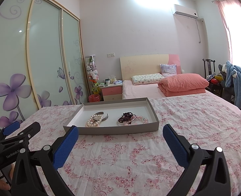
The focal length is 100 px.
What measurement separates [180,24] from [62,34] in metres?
2.816

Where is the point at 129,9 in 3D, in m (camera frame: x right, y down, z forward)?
(0.231, -2.198, 1.791)

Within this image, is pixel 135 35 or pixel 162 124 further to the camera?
pixel 135 35

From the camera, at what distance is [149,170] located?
0.173m

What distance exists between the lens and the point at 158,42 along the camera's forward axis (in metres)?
2.071

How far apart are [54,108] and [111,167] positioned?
1.884 feet

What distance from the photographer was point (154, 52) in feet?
7.148

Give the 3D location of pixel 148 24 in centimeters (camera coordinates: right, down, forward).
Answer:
(67.7, -177.8, 193.0)

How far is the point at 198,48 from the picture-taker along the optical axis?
1994 mm

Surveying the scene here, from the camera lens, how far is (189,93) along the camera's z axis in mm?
1130

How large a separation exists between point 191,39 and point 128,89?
2.354 metres

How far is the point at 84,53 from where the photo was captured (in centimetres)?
224.0

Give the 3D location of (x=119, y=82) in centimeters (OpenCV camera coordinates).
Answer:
(-2.7, -33.9, 221.3)

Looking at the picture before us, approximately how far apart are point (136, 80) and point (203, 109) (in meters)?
1.663

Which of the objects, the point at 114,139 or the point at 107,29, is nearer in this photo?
the point at 114,139

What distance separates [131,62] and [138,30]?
32.99 inches

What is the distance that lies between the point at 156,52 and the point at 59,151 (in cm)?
256.6

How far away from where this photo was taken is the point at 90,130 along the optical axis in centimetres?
30.5

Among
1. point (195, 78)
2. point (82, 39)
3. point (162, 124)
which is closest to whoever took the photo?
point (162, 124)

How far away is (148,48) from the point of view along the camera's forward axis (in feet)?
7.052

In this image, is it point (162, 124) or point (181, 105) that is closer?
point (162, 124)

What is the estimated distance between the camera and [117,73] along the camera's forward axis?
7.872 feet

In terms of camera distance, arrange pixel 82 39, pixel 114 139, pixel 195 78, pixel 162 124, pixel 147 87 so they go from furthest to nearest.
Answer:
1. pixel 82 39
2. pixel 147 87
3. pixel 195 78
4. pixel 162 124
5. pixel 114 139
